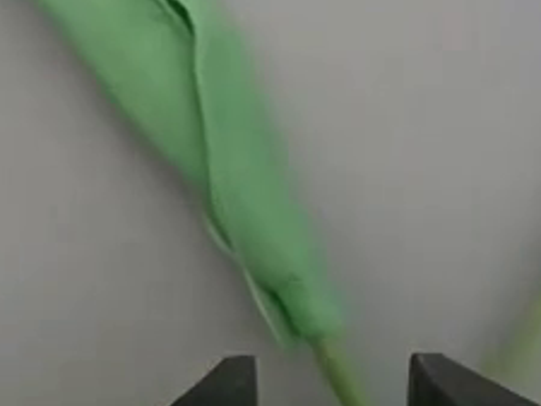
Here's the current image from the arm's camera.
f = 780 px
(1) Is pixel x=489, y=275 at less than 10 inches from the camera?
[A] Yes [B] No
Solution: [A] Yes
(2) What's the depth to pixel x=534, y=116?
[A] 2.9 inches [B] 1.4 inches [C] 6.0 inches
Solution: [C] 6.0 inches
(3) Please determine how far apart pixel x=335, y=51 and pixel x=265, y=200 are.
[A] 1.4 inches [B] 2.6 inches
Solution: [A] 1.4 inches
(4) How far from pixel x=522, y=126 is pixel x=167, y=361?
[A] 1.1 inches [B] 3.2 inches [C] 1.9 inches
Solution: [B] 3.2 inches
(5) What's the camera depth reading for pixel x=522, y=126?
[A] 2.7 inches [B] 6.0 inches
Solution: [B] 6.0 inches
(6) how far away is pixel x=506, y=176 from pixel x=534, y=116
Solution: 0.5 inches.
